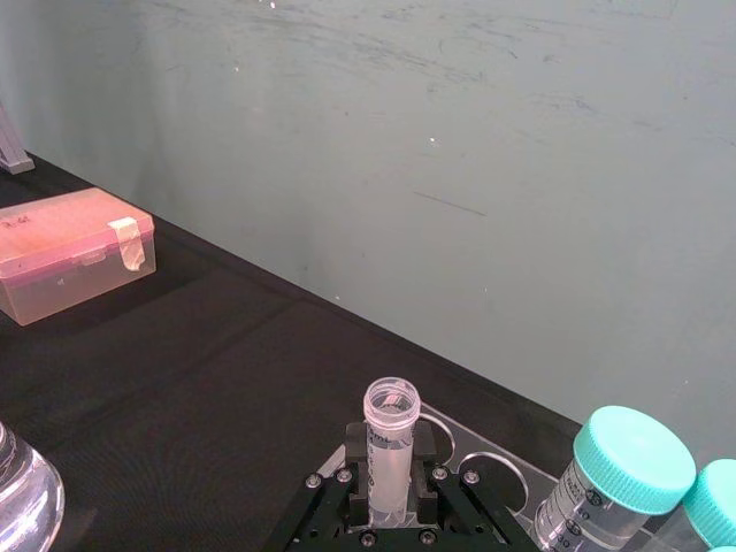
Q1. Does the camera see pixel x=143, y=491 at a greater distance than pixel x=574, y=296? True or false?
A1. False.

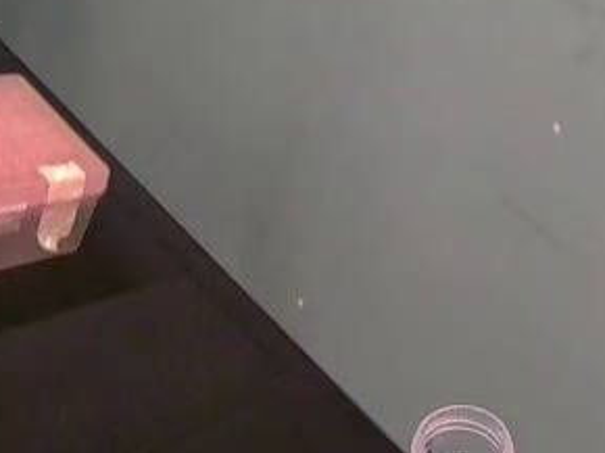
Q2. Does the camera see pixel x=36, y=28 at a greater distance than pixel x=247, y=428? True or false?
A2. True.

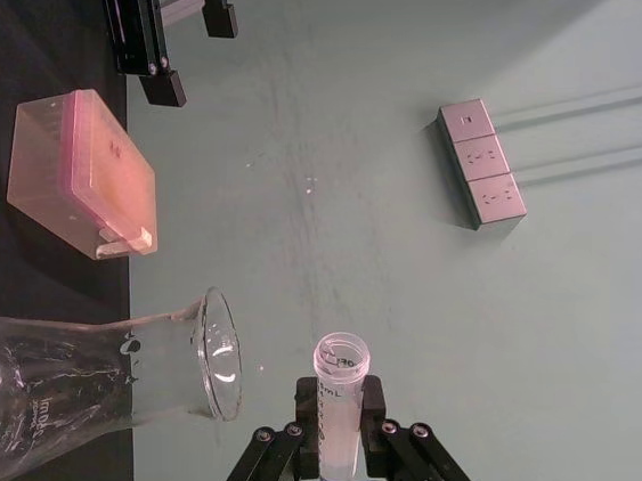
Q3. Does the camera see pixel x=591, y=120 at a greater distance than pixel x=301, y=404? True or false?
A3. True.

